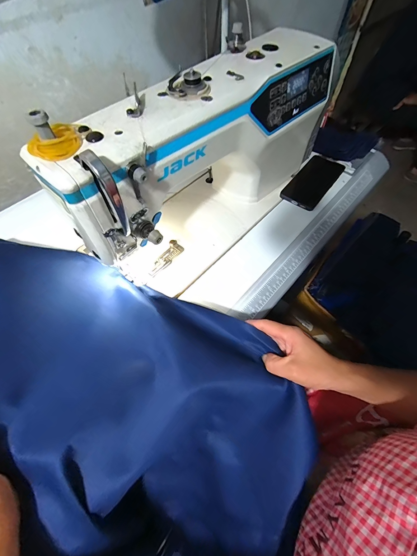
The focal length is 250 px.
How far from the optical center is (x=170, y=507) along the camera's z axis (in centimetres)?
39.5

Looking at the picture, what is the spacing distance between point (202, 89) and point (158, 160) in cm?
10.2

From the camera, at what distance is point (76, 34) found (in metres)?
0.54

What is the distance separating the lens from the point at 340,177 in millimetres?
556

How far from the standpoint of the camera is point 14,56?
0.48 m

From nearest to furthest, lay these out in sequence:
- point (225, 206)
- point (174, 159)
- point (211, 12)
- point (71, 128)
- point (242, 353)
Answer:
1. point (71, 128)
2. point (174, 159)
3. point (242, 353)
4. point (225, 206)
5. point (211, 12)

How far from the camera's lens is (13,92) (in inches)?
20.24

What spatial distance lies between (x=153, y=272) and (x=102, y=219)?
16.5cm

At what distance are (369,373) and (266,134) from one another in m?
0.35

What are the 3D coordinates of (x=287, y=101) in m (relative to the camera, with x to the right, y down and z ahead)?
(0.115, -0.259, 0.365)

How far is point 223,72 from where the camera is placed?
319mm

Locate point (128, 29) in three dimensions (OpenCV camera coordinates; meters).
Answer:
(-0.191, -0.595, 0.595)

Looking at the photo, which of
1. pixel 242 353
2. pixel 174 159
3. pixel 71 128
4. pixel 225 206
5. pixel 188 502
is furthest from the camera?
pixel 225 206

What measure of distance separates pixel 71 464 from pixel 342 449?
0.38 meters

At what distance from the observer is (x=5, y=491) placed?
0.26 metres

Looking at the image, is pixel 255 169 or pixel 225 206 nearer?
pixel 255 169

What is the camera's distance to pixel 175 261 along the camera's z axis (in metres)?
0.44

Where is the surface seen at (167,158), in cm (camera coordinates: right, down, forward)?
(-4.6, -13.6, 28.2)

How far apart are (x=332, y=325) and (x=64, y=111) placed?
828 mm

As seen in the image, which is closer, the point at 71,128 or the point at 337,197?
the point at 71,128

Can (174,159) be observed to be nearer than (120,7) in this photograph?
Yes

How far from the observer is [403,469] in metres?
0.22

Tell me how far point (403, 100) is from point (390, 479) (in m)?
2.00
